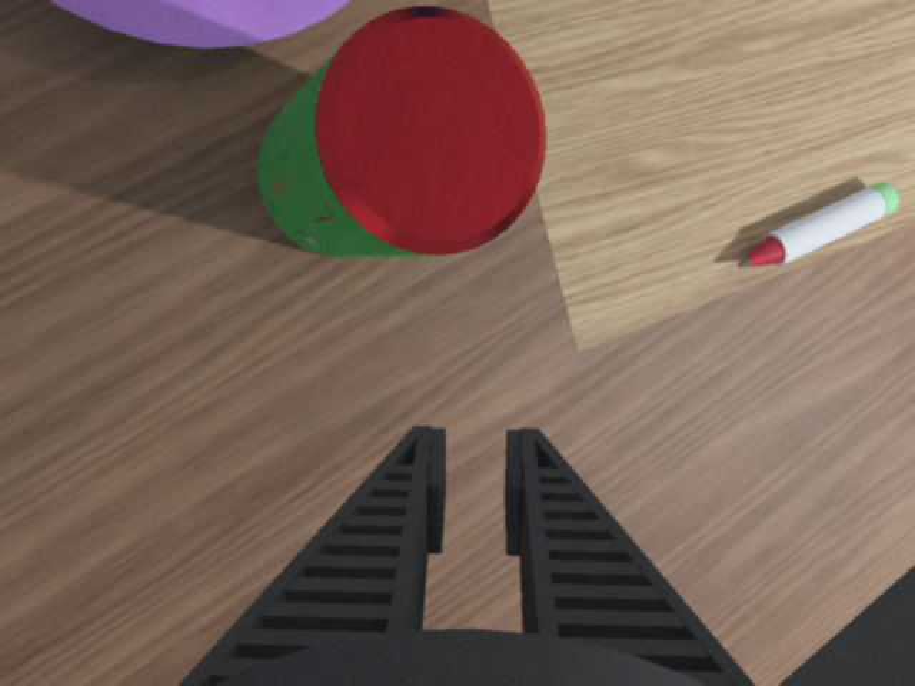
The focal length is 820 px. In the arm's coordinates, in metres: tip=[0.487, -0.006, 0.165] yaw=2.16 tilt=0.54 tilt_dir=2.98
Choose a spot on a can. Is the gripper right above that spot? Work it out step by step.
Can: pixel (406, 142)
Where the gripper would land: (276, 343)
Gap right in the picture ≈ 0.015 m
Gap up in the picture ≈ 0.063 m
Picture right, in the arm's axes = (cos(yaw), sin(yaw)) = (cos(2.16), sin(2.16)) = (-0.556, 0.831)
Picture up, in the arm's axes = (-sin(yaw), cos(yaw)) = (-0.831, -0.556)
Move = gap right · picture right + gap up · picture up = 0.015 · (-0.556, 0.831) + 0.063 · (-0.831, -0.556) = (-0.061, -0.023) m
Goal = tip + move = (0.487, -0.006) + (-0.061, -0.023) = (0.426, -0.029) m
Length of the move = √((-0.061)² + (-0.023)²) = 0.065 m
Lined up (within 0.02 m)? 0.065 ≥ 0.02, so no
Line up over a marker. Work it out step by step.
Marker: pixel (822, 226)
Where the gripper would land: (276, 343)
Gap right in the picture ≈ 0.261 m
Gap up in the picture ≈ 0.054 m
Picture right, in the arm's axes = (cos(yaw), sin(yaw)) = (cos(2.16), sin(2.16)) = (-0.556, 0.831)
Picture up, in the arm's axes = (-sin(yaw), cos(yaw)) = (-0.831, -0.556)
Move = gap right · picture right + gap up · picture up = 0.261 · (-0.556, 0.831) + 0.054 · (-0.831, -0.556) = (-0.190, 0.187) m
Goal = tip + move = (0.487, -0.006) + (-0.190, 0.187) = (0.297, 0.181) m
Length of the move = √((-0.190)² + 0.187²) = 0.267 m
Lined up before the move (within 0.02 m)? 0.267 ≥ 0.02, so no
